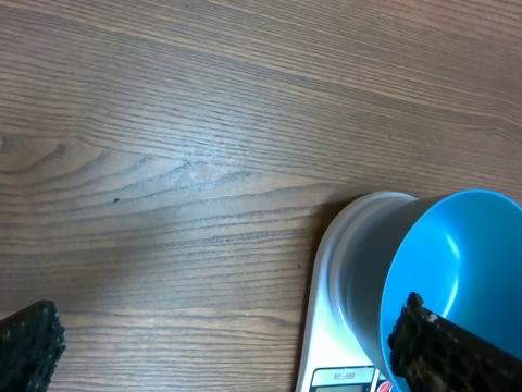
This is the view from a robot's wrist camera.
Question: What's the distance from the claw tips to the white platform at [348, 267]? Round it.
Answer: The white platform at [348, 267] is 0.20 metres away.

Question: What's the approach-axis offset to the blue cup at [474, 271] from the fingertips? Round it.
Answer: Close to 0.18 metres.

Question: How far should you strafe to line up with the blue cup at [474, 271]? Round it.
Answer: Should be 0.22 metres right.

